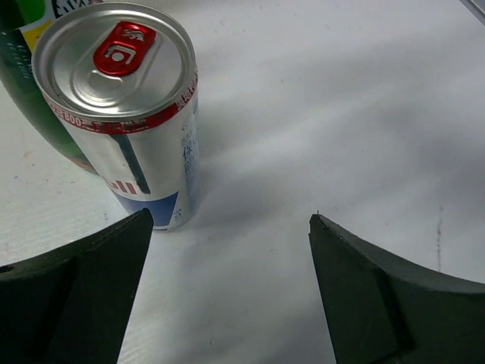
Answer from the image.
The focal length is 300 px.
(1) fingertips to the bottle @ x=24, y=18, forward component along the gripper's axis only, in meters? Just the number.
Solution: 0.033
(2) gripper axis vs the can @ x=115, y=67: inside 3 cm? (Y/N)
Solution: N
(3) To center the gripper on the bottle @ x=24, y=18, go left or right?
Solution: left
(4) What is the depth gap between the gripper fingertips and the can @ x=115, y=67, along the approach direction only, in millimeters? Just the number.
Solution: 10
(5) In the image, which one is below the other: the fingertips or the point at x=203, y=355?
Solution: the point at x=203, y=355
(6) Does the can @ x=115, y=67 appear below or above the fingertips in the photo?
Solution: above
